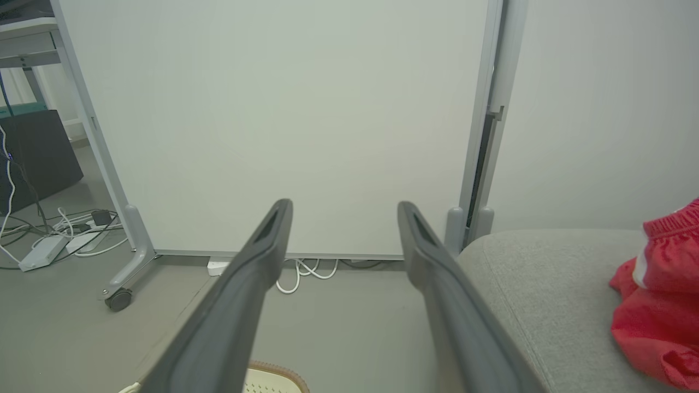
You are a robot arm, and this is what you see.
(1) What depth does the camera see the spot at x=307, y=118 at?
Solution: 0.644 meters.
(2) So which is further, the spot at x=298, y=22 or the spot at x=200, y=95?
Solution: The spot at x=200, y=95.
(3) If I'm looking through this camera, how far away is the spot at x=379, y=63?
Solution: 0.580 meters.
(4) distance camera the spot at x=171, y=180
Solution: 0.751 meters.
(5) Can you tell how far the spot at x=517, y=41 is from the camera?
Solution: 0.537 meters.
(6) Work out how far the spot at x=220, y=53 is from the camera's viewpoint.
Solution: 0.596 meters.
